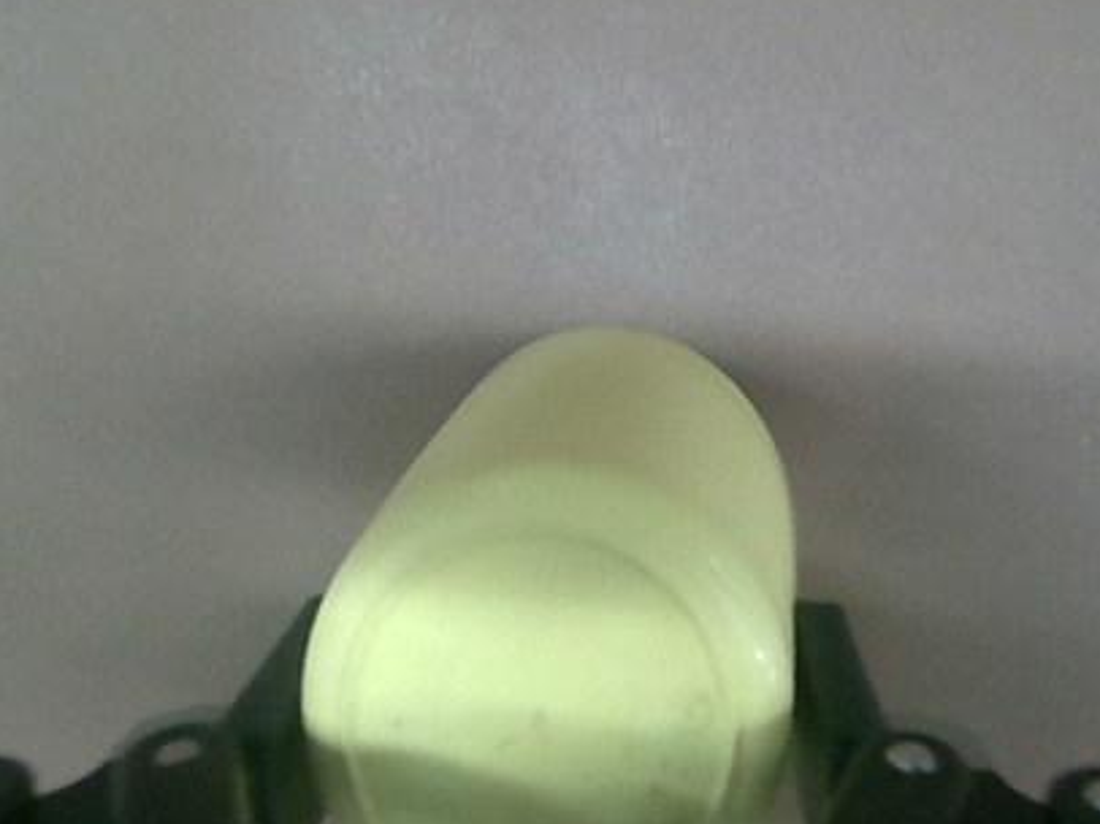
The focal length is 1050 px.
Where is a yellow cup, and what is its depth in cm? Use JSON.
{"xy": [545, 676], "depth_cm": 11.4}
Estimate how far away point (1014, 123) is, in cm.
19.3
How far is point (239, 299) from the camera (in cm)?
19.8
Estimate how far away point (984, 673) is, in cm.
19.2
